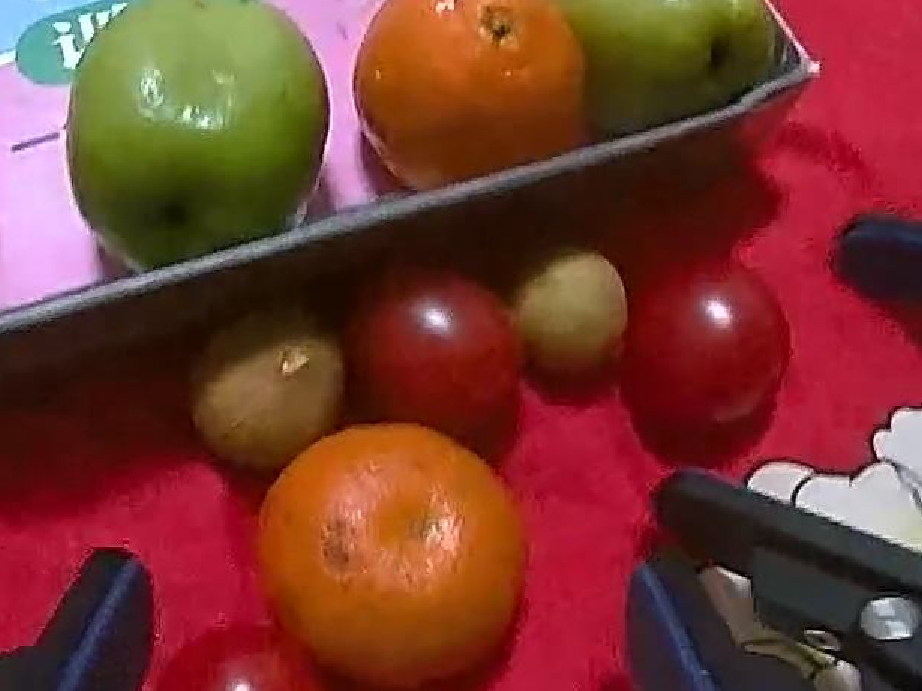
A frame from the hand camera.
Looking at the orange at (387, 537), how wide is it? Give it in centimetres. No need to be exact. 4 cm
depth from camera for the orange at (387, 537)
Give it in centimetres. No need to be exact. 13 cm
